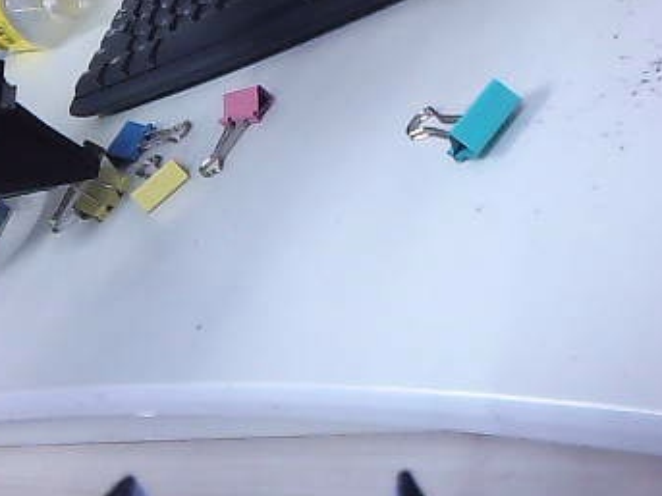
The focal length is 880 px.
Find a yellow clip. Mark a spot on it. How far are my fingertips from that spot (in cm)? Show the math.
Where the fingertips would meet: pixel (274, 485), depth ≈ 9.6 cm
Yellow clip: pixel (166, 180), depth ≈ 40.6 cm
Forward = object depth - fingertip depth = 40.6 - 9.6 = 31.0 cm
Right of the fingertips ≈ -7.9 cm
Down from the fingertips ≈ -2.0 cm
Straight-line distance = √(forward² + right² + down²) = √(31.0² + (-7.9)² + (-2.0)²) = 32.1 cm
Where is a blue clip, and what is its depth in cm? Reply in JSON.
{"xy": [471, 132], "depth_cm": 28.3}
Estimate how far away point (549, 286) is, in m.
0.231
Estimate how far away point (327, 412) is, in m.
0.254
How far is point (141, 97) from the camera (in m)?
0.502
